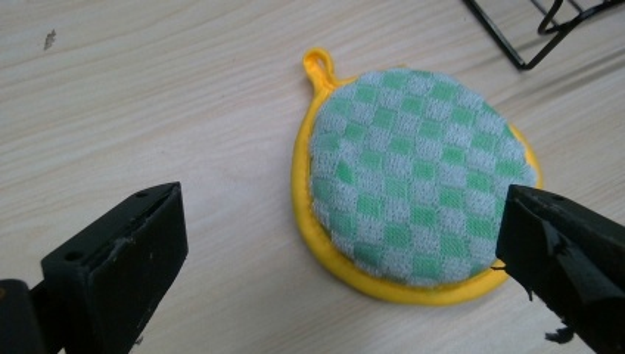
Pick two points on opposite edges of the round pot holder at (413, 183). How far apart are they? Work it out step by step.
Real size ≈ 11.3 cm
Edge pixels: (385, 300), (432, 73)
Size in the image = √((432 − 385)² + (300 − 73)²) = 232 px
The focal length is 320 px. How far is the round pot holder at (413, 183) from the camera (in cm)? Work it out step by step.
Depth = focal length × real size ÷ size in the image = 320 × 11.3 ÷ 232 = 15.6 cm
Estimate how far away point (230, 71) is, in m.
0.20
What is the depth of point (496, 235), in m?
0.14
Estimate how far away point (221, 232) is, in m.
0.16
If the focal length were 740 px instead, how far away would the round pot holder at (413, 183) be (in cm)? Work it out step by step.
Depth = focal length × real size ÷ size in the image = 740 × 11.3 ÷ 232 = 36.0 cm
